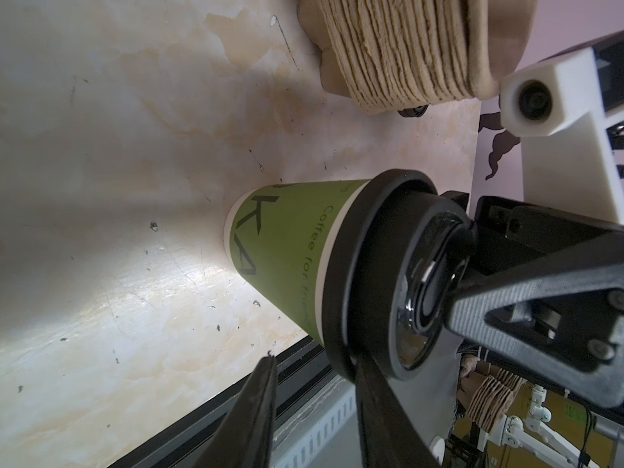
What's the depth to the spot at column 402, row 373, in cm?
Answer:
Approx. 10.2 cm.
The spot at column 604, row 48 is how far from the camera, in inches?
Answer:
Approx. 4.3 in.
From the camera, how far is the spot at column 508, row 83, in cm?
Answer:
Approx. 13.7 cm.
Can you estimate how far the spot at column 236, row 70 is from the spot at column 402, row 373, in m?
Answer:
Approx. 0.175 m.
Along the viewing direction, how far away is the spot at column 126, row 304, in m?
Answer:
Approx. 0.139 m.
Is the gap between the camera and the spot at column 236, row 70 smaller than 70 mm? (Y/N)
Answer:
N.
